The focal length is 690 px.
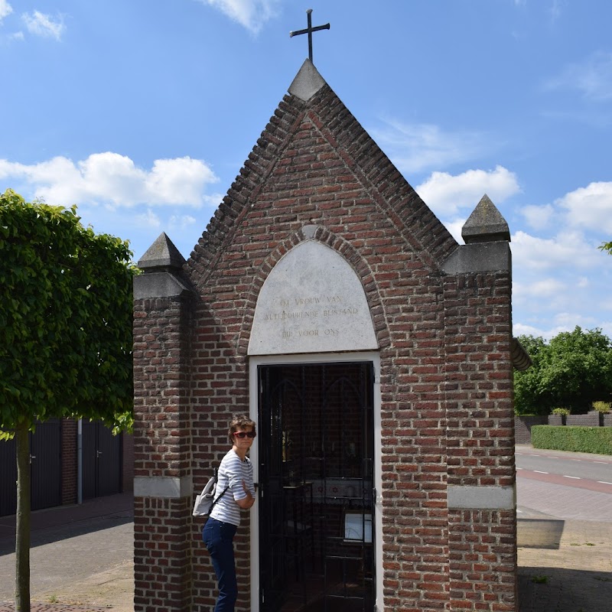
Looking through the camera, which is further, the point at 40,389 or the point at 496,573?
the point at 40,389

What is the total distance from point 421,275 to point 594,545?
309 inches

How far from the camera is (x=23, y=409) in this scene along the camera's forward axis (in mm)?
7734

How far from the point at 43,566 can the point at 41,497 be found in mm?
7804

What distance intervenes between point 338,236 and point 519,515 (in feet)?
35.4

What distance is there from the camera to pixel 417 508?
6.45m

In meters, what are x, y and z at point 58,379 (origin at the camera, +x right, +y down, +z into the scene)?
(-2.93, 0.87, 8.16)

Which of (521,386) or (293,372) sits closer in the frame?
(293,372)

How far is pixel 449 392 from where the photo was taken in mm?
6344

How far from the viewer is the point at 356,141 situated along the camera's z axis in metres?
7.14

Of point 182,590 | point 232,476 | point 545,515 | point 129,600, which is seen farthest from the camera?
point 545,515

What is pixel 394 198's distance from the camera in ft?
22.6

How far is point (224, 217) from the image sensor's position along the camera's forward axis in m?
7.57

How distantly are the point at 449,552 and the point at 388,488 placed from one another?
30.8 inches

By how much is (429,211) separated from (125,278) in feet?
14.8

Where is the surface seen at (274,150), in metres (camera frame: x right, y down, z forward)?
(-0.34, -1.69, 7.46)

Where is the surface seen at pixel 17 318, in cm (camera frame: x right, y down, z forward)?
(-322, 14, 771)

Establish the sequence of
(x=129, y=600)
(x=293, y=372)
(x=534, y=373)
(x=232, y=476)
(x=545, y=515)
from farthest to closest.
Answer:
1. (x=534, y=373)
2. (x=545, y=515)
3. (x=293, y=372)
4. (x=129, y=600)
5. (x=232, y=476)

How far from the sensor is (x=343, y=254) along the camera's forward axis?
22.9ft

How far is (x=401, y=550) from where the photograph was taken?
6469 millimetres

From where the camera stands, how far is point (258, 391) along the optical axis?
7.18 metres

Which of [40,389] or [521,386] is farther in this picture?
[521,386]

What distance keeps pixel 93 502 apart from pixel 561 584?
1458 cm
